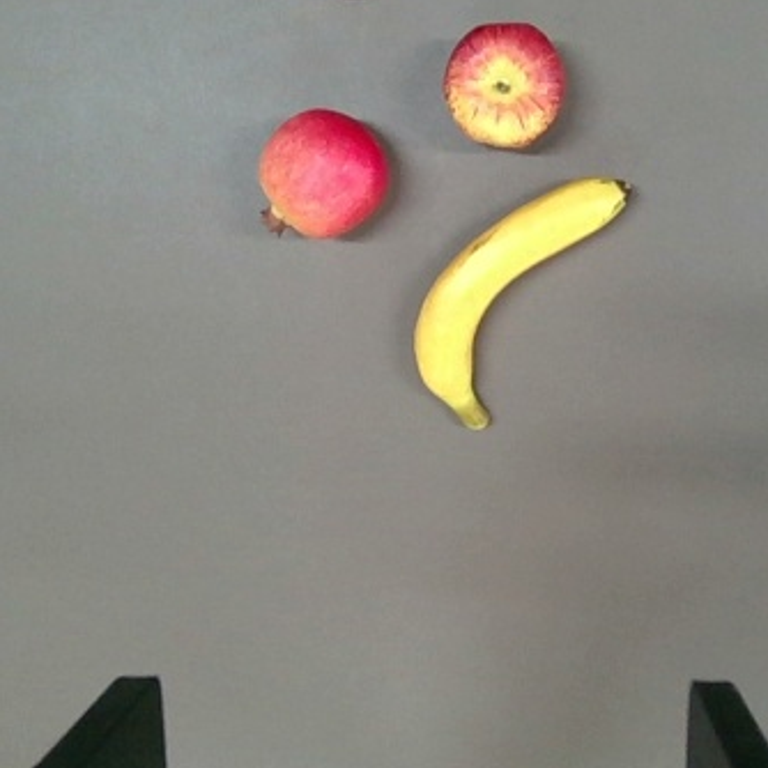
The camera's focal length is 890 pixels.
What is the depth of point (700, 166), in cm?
58.7
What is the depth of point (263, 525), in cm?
65.9
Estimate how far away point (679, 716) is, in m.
0.68
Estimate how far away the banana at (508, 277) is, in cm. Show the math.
Physical size ≈ 16.6 cm
Endpoints: (435, 396), (569, 181)
Size in the image = √((569 - 435)² + (396 - 181)²) = 253 px
Distance = focal length × physical size / size in the image = 890 × 16.6 / 253 = 58.4 cm
